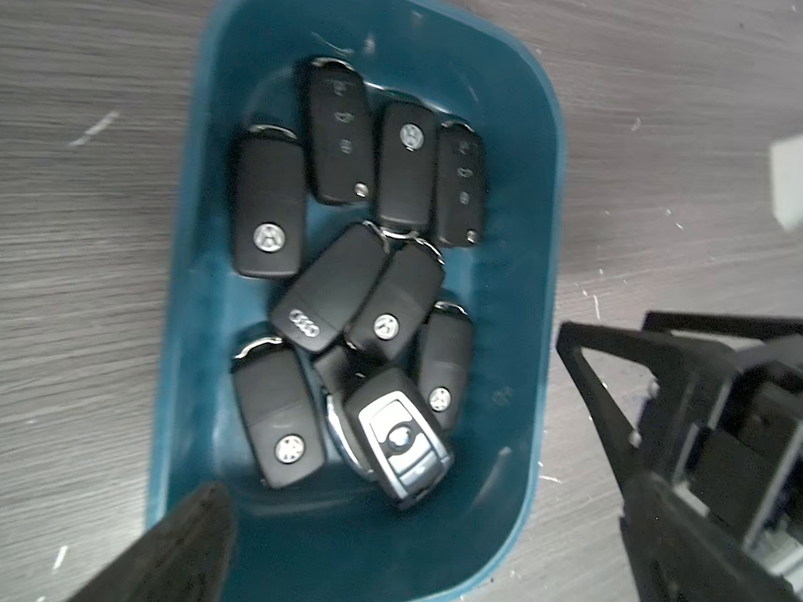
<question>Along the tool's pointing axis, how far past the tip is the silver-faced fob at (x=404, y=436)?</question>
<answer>Close to 0.090 m.</answer>
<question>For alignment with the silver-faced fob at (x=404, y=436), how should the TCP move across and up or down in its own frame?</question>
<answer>The gripper should go 0.008 m left and 0.075 m down.</answer>
